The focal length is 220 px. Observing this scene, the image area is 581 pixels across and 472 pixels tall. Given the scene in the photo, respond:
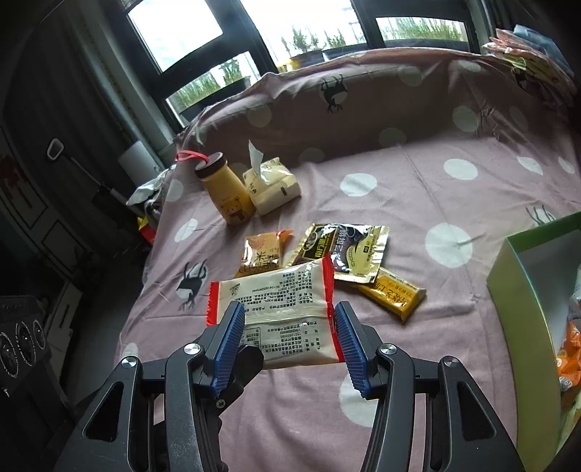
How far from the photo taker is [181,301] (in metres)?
0.35

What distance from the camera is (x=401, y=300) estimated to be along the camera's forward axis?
0.678 feet

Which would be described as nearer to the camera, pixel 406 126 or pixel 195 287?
pixel 195 287

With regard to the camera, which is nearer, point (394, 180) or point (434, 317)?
point (434, 317)

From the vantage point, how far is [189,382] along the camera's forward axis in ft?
0.20

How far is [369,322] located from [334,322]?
0.390ft

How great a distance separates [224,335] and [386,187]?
0.34 meters

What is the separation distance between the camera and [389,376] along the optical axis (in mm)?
63

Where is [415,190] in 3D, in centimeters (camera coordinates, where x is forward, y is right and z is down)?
(31.0, 20.4, -9.3)

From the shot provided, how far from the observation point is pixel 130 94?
2.616ft

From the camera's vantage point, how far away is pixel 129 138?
2.938 feet

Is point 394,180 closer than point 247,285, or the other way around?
point 247,285

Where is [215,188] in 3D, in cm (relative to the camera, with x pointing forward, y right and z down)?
(38.0, -13.1, -10.7)

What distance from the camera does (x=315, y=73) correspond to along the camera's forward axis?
1.488 feet

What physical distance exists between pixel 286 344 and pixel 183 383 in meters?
0.07

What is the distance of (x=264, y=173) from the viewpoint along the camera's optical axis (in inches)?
15.74

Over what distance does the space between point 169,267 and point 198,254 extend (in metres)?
0.08

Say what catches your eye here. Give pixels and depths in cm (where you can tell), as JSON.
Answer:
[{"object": "orange packet", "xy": [260, 254], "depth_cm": 31.2}, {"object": "yellow bar", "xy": [394, 294], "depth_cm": 21.5}, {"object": "dark sachet", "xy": [349, 251], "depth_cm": 27.8}, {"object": "green box", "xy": [508, 276]}]
